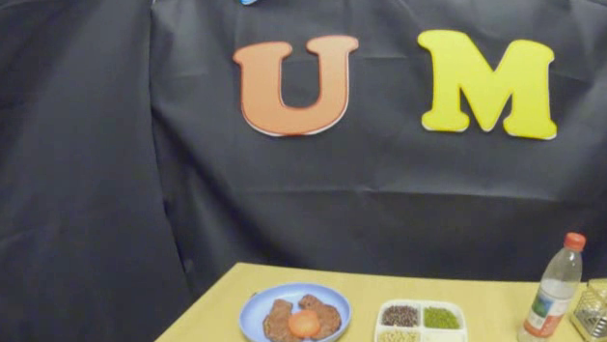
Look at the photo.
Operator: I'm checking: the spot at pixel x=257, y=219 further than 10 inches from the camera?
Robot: Yes.
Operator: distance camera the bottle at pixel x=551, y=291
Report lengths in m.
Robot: About 0.327 meters.
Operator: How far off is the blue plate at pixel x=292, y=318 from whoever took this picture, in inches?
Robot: About 19.2 inches.
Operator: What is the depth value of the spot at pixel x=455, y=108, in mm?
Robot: About 696 millimeters.
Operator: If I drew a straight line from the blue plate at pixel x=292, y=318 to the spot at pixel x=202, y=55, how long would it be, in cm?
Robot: About 79.5 centimeters.
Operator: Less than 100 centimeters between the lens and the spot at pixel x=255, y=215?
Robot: Yes.
